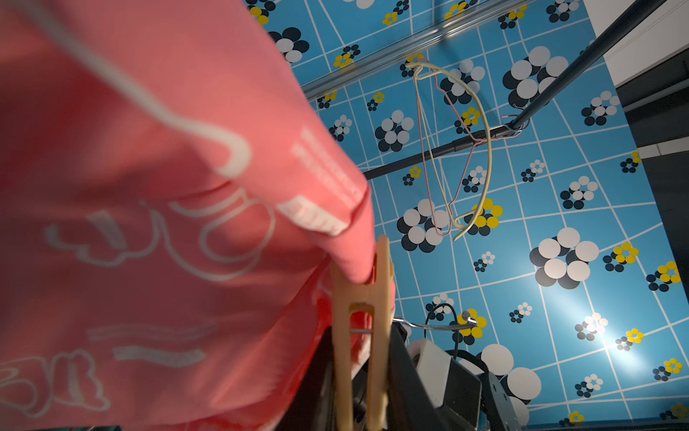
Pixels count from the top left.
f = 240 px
What depth does the camera see pixel column 378, row 130 at?
Answer: About 72.1 cm.
Pixel column 381, row 287 or pixel column 479, row 199, which one's closer?
Answer: Pixel column 381, row 287.
depth from camera for pixel column 575, row 289
Answer: About 58.1 cm.
depth from camera for pixel column 609, row 234
Answer: About 56.1 cm.
how far apart pixel column 513, row 32 and pixel column 609, row 234
Answer: About 52.3 cm.
